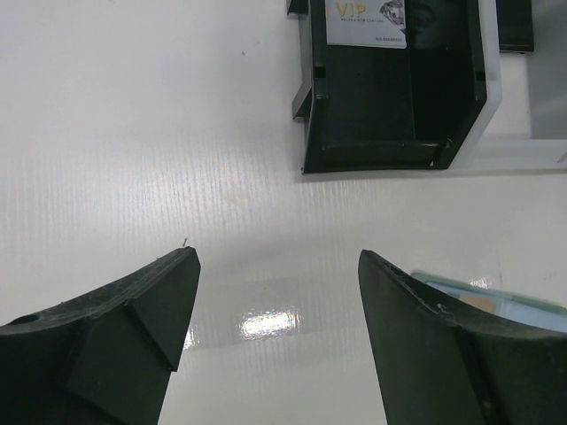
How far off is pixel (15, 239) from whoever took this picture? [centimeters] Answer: 25.3
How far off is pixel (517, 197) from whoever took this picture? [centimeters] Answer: 31.8
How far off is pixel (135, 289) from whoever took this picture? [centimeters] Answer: 9.4
